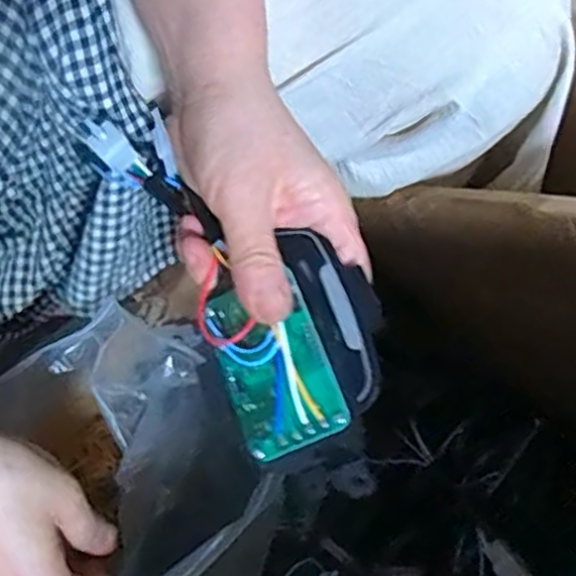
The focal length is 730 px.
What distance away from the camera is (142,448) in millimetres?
490

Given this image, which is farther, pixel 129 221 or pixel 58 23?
pixel 129 221

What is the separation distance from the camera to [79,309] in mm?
486

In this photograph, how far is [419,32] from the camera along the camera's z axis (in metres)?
0.348

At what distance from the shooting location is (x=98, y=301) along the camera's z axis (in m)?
0.484

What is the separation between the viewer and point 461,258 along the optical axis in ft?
2.011

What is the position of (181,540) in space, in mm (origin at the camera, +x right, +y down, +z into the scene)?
(-71, 165, 478)

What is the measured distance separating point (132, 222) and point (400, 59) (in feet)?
0.619

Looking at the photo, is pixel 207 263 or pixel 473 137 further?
pixel 473 137

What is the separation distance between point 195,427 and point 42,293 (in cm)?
14.1

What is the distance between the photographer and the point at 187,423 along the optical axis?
1.591 ft

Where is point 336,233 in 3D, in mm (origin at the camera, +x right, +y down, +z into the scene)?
(21, -24, 322)

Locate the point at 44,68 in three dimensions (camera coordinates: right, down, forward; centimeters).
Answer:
(-13.0, -11.7, 37.7)

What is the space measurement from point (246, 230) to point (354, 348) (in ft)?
0.224

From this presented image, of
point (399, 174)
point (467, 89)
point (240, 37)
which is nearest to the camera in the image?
point (240, 37)

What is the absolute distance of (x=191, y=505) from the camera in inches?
18.85

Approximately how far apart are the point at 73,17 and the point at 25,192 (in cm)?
13.0

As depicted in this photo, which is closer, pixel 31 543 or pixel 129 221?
pixel 31 543

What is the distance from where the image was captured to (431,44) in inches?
13.73

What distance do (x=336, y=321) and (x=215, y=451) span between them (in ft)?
0.649

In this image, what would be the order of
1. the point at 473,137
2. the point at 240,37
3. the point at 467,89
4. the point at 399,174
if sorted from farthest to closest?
the point at 399,174, the point at 473,137, the point at 467,89, the point at 240,37

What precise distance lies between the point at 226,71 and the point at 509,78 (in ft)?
0.452

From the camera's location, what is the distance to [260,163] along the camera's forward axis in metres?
0.310
